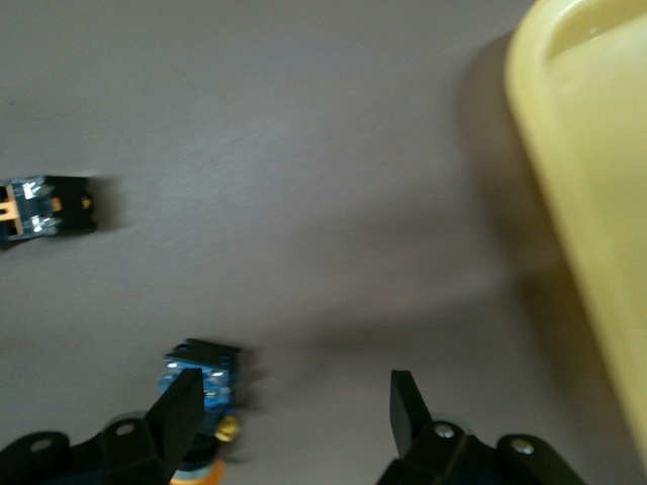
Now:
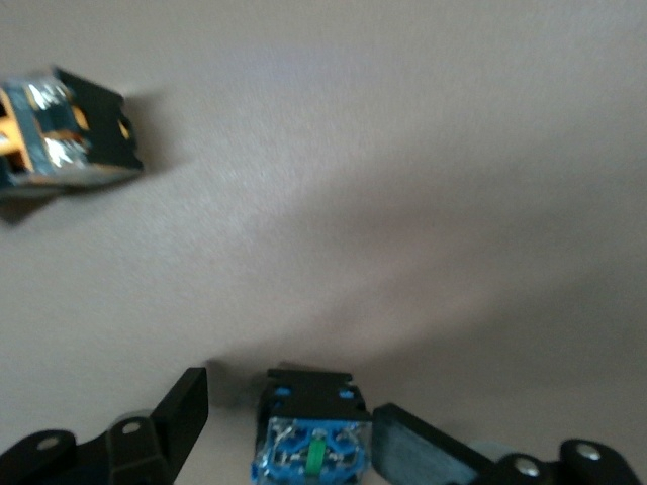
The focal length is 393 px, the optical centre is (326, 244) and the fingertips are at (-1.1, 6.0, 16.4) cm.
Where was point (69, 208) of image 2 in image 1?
[43, 244]
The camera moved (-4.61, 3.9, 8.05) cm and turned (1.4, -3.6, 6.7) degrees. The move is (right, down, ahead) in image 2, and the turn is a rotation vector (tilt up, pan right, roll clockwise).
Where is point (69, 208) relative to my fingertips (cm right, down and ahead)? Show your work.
In image 1: (43, 244)
Lens distortion: small
With the camera's turn undone = (43, 244) rotated by (-1.4, 3.6, -6.7) degrees = (81, 284)
Disparity in y = 284 - 208 = 76 px
Pixels from centre = 284 - 244 = 40 px
Depth = (focal length × move down - pixels from centre × move ahead) / disparity = (393 × 3.9 - 40 × 8.05) / 76 = (1532.7 - 322) / 76 = 1210.7 / 76 = 15.9 cm
Right of the camera = (x - centre x) × depth / focal length = (69 - 326) × 15.9 / 393 = -10.4 cm
Down from the camera = (y - centre y) × depth / focal length = (208 - 244) × 15.9 / 393 = -1.5 cm
Offset = (right, down, depth) - fingertips = (-10.4, -1.5, 15.9) - (-1.1, 6.0, 16.4) = (-9.3, -7.5, -0.5) cm
Would closing now pinch that exact spot? no
